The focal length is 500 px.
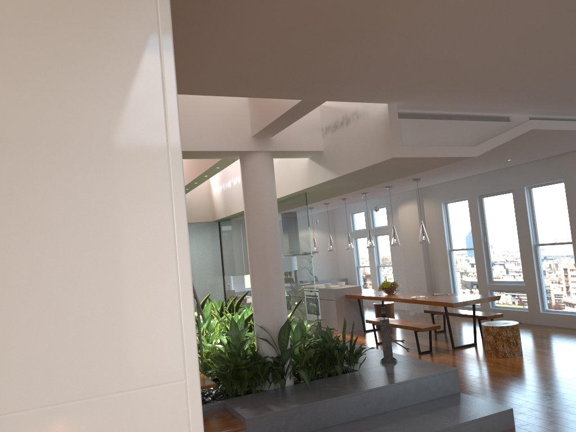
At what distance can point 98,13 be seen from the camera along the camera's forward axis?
3.70ft

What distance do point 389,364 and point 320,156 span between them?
2227mm

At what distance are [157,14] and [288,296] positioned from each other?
5.42 metres

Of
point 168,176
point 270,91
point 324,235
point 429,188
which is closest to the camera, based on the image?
point 168,176

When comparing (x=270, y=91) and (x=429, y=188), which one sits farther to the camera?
(x=429, y=188)

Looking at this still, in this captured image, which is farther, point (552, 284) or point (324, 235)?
point (324, 235)

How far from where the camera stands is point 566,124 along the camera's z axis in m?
4.86

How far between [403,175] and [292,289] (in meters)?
2.07

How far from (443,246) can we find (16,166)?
1011 cm

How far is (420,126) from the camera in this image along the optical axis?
4.30 meters

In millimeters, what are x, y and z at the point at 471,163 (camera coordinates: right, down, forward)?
(2415, -684, 6559)

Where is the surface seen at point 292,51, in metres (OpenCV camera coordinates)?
(0.02, -0.92, 2.79)

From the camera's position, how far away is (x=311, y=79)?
3280mm

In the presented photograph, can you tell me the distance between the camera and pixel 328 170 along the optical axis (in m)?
4.96

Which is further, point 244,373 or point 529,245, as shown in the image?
point 529,245

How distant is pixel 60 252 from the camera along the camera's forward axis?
3.43 feet

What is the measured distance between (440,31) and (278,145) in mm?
2323

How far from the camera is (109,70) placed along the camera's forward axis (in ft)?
3.69

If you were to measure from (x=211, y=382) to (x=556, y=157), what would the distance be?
653cm

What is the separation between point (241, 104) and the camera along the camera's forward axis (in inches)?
185

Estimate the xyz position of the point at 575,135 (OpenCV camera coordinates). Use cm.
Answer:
(300, -84, 522)

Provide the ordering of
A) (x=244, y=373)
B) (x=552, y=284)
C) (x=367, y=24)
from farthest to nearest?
(x=552, y=284) > (x=244, y=373) > (x=367, y=24)

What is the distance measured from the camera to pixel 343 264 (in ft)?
46.3
